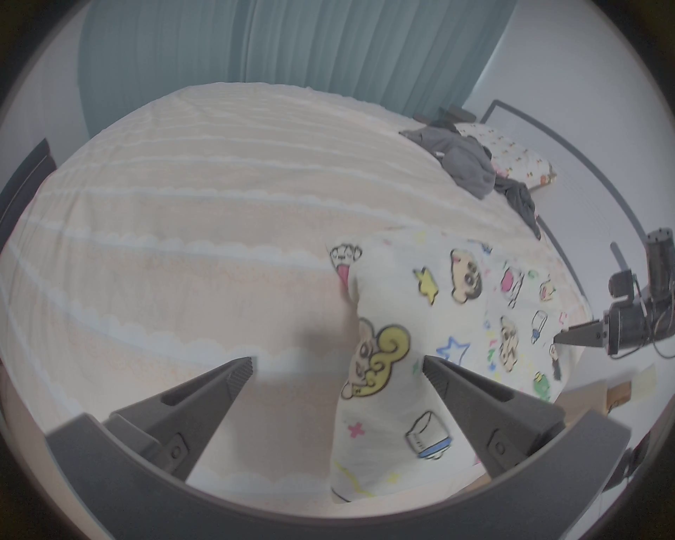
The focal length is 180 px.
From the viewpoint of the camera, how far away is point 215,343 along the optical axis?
0.310 feet

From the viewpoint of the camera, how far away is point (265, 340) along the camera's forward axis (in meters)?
0.105

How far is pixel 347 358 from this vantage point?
0.113m

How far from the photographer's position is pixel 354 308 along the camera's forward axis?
13.5cm

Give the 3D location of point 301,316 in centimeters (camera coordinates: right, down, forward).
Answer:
(-2.4, 3.2, 12.1)

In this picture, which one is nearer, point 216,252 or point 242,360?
point 242,360

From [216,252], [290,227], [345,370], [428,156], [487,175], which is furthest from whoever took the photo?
[428,156]

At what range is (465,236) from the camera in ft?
0.801

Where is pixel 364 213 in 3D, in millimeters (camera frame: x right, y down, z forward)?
(31, -63, 200)

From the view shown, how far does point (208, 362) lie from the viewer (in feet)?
0.285

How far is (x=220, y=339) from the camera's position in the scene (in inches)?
3.82

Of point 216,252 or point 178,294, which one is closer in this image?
point 178,294

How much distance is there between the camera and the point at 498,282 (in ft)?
0.488

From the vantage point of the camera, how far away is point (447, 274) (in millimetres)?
114

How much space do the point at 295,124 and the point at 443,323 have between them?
0.443 metres

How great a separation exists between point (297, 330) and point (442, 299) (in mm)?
95

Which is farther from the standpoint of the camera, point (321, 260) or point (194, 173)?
point (194, 173)

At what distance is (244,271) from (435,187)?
0.349 meters

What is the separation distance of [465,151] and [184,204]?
0.598 metres

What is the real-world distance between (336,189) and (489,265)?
193 millimetres

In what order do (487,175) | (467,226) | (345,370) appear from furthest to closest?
(487,175)
(467,226)
(345,370)

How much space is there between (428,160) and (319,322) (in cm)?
50.0

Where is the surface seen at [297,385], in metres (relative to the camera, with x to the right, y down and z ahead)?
(-0.023, 0.068, 0.096)
